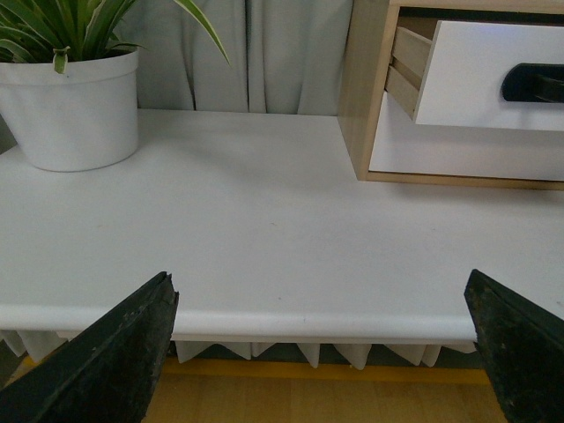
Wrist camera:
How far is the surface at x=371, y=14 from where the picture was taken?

415 millimetres

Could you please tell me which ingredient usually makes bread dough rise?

Yeast

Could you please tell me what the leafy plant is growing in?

The leafy plant is in a white pot.

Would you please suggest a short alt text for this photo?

White tabletop with plant and drawer unit

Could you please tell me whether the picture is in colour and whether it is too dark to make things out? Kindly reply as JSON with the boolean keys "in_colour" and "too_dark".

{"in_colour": true, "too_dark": false}

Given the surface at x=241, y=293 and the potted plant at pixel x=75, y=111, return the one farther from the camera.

the potted plant at pixel x=75, y=111

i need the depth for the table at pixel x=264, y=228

363 millimetres

